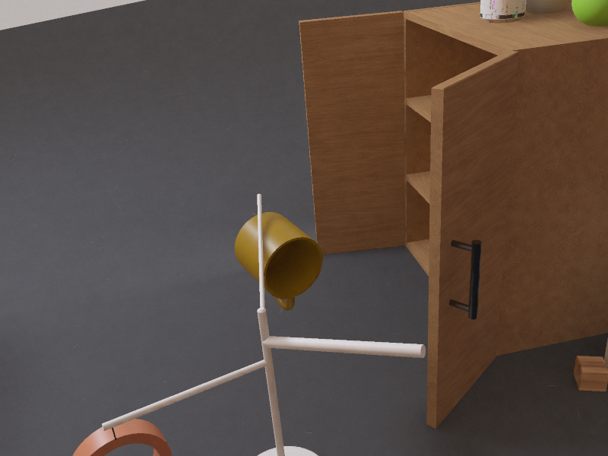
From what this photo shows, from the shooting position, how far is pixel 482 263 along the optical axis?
0.81m

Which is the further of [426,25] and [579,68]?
[426,25]

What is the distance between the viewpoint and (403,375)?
3.054ft

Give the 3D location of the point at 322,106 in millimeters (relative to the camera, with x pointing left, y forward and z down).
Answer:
(-34, 1127, -221)

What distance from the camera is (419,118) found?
1151 mm

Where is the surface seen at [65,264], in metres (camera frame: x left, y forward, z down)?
(0.507, 1.322, 0.078)

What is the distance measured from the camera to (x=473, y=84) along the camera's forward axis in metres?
0.67

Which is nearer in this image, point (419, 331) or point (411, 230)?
point (419, 331)

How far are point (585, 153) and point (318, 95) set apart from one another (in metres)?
0.47

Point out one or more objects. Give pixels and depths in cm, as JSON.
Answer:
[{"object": "mug", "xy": [286, 263], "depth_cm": 79.8}, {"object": "block", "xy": [590, 373], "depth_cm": 85.6}]

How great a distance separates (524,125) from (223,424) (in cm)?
57.0

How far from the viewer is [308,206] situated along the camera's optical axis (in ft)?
4.87

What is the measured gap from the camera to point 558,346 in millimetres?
959

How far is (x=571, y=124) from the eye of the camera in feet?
2.63

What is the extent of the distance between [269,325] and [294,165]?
2.446ft

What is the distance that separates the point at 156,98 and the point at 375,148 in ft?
5.14

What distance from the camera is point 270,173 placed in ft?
5.54

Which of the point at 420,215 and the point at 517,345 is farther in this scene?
the point at 420,215
